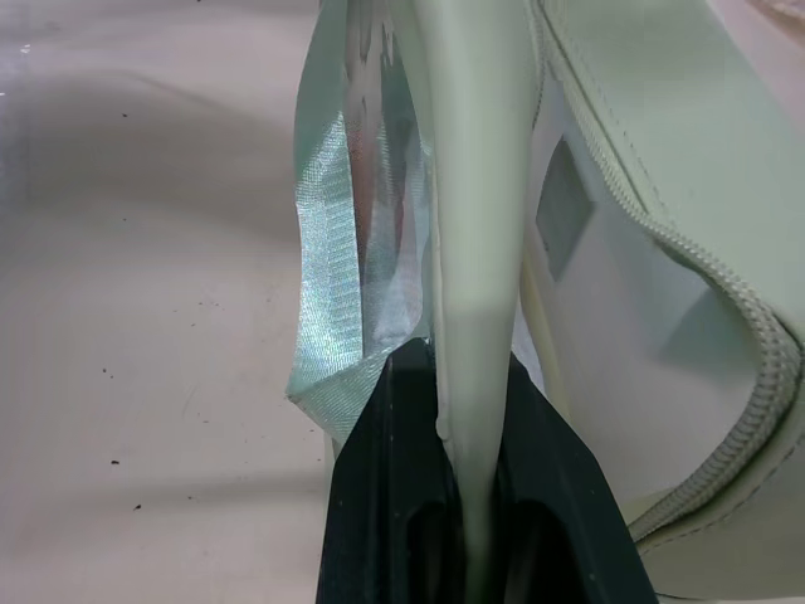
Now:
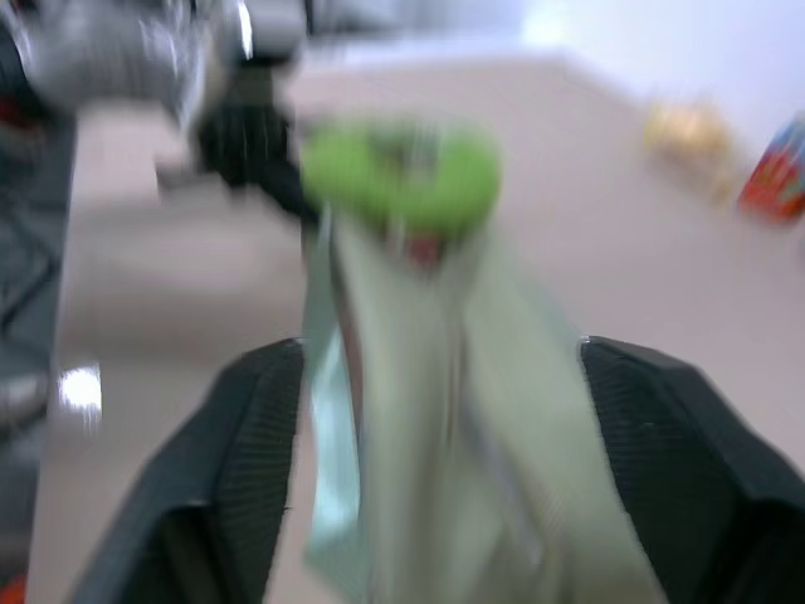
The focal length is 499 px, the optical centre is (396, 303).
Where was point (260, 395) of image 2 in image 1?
on the gripper
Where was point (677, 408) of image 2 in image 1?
on the gripper
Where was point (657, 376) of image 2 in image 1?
on the gripper
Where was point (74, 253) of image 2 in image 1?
out of view
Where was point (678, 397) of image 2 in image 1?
on the gripper
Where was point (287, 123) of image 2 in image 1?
out of view
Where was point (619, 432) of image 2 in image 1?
on the gripper
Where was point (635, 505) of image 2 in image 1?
on the gripper
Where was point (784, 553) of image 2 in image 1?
on the gripper
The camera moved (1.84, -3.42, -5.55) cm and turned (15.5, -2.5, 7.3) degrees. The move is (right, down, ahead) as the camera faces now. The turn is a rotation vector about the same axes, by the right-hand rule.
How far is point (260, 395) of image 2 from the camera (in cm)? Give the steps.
Same point in image 1: it moves with the camera, so can't triangulate
Depth by eye ≈ 7.6 cm
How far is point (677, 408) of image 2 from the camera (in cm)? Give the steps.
Same point in image 1: it moves with the camera, so can't triangulate
Depth by eye ≈ 7.1 cm
